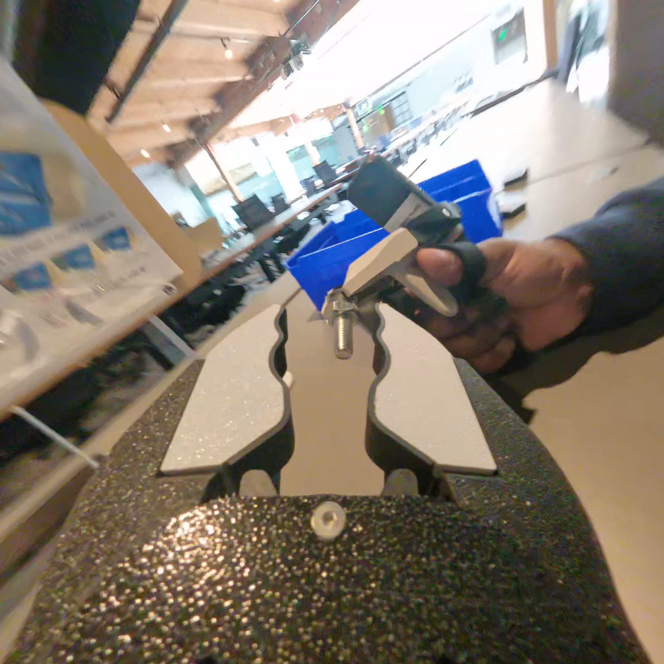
The point at column 517, row 232 and the silver bolt at column 343, row 338: distance? Use a full sentence.
Going straight from the point at column 517, row 232 to the silver bolt at column 343, row 338 covers 40.1 centimeters.
The point at column 512, row 331 and the hex nut at column 339, row 307: which one is nearer to the camera? Use a full sentence.
Between the hex nut at column 339, row 307 and the point at column 512, row 331, the nearer to the camera turns out to be the hex nut at column 339, row 307.
Can you tell if the silver bolt at column 343, row 338 is closer to the camera than the point at column 246, row 570?
no
From this vantage point, how far off is the point at column 656, row 209? Use a full sentence.
The camera's distance to the point at column 656, row 209 comes out to 19.2 centimeters.
Is the point at column 506, row 607 farther from the camera than the point at column 19, row 528, or is it the other way around? Use a full sentence.
Of the point at column 506, row 607 and the point at column 19, row 528, the one with the larger depth is the point at column 19, row 528.
Quick sanity check: the point at column 231, row 384 more than 10 centimeters out from the camera?
no
